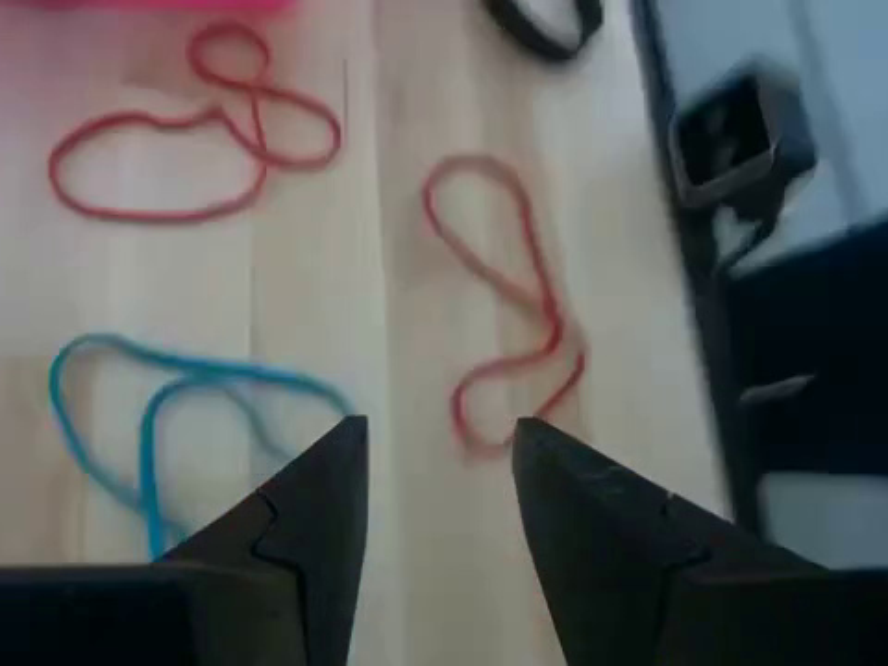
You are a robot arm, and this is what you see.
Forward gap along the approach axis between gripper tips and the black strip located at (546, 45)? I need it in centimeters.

19.3cm

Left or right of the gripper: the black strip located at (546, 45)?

right

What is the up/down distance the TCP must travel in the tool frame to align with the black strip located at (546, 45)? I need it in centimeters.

up 8.7cm

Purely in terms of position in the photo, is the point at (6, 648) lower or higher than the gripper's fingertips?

lower

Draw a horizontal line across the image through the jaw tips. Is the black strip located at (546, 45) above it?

yes

